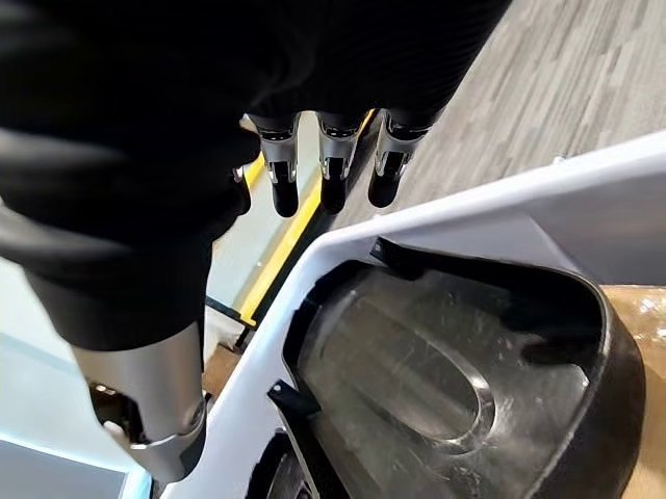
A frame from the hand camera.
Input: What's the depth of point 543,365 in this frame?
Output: 15.6 centimeters
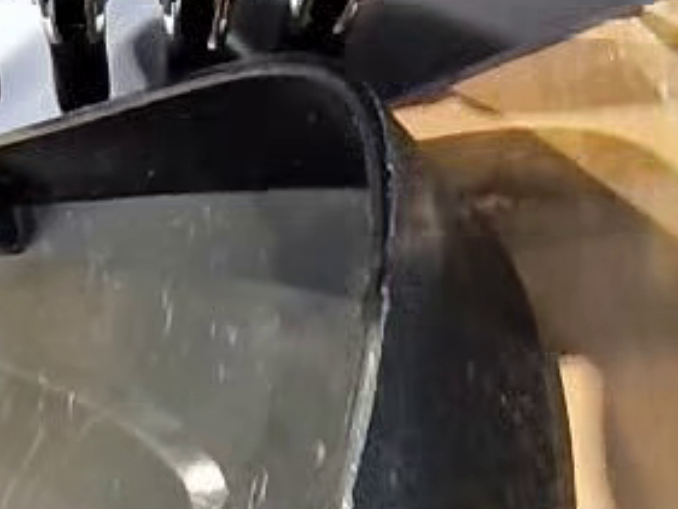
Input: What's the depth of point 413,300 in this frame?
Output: 8.6 centimeters
